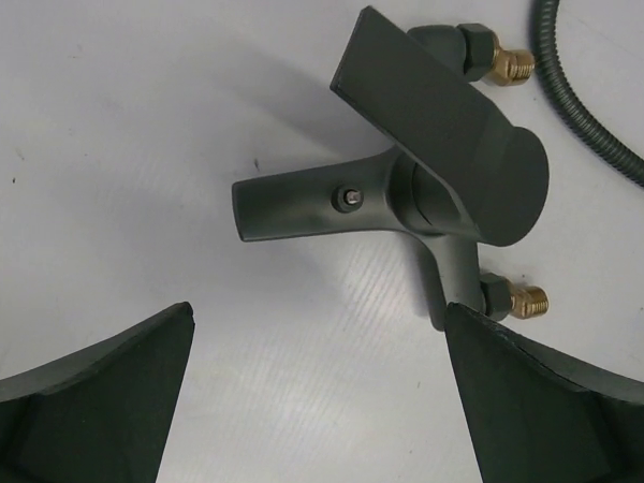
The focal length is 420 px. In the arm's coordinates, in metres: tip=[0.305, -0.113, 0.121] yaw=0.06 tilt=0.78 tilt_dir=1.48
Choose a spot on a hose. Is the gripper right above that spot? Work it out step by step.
Hose: pixel (562, 99)
Spot straight below the gripper: (296, 271)
Offset right in the picture ≈ 0.164 m
Offset up in the picture ≈ 0.104 m
Picture right, in the arm's axes = (cos(yaw), sin(yaw)) = (cos(0.06), sin(0.06)) = (0.998, 0.060)
Picture up, in the arm's axes = (-sin(yaw), cos(yaw)) = (-0.060, 0.998)
Move = offset right * picture right + offset up * picture up = 0.164 * (0.998, 0.060) + 0.104 * (-0.060, 0.998) = (0.157, 0.114) m
New position = tip + move = (0.305, -0.113) + (0.157, 0.114) = (0.462, 0.001) m
Length of the move = sqrt(0.157^2 + 0.114^2) = 0.194 m
Lined up (within 0.02 m)? 0.194 >= 0.02, so no
